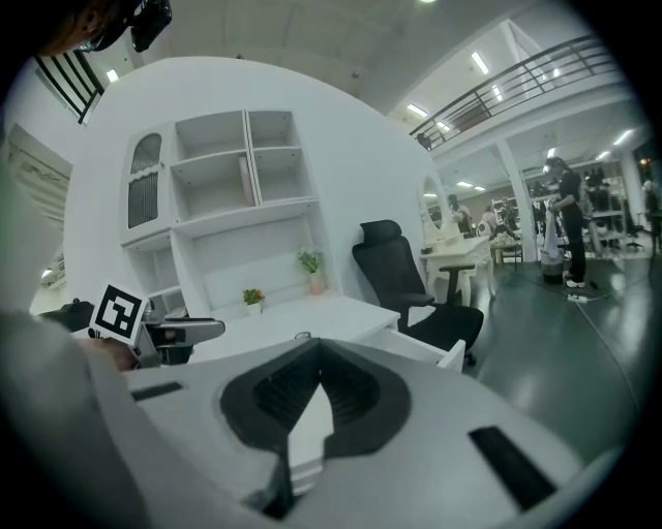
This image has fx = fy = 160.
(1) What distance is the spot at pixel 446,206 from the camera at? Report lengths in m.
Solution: 1.681 metres
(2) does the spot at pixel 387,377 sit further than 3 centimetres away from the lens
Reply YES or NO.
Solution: YES
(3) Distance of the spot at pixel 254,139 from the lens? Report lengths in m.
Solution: 0.828 metres
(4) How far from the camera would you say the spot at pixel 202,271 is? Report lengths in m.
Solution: 0.730 metres
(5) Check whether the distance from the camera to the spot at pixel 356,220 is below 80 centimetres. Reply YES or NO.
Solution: NO
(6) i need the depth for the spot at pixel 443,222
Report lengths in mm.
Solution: 1626 millimetres
